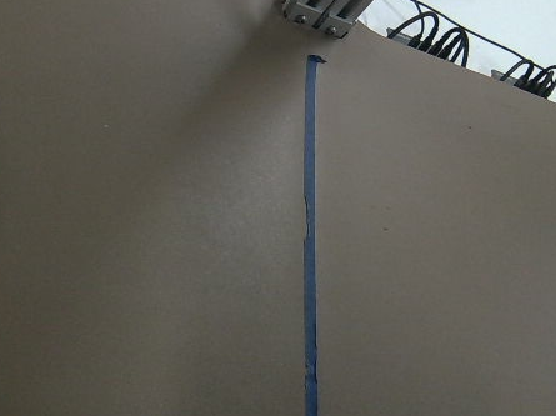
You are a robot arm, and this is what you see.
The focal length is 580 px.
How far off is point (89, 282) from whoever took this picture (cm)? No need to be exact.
37
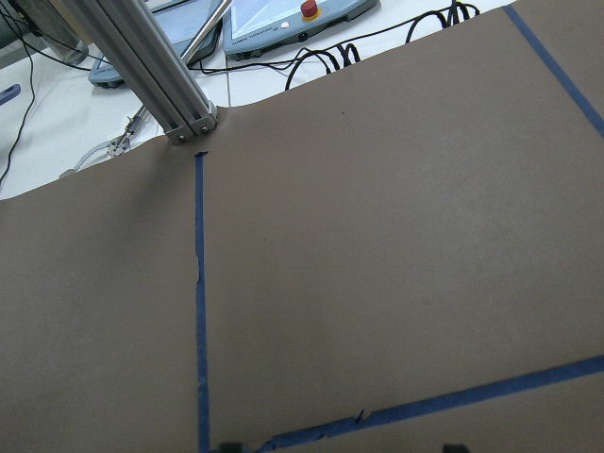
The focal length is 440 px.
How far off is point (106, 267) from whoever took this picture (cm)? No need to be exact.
50
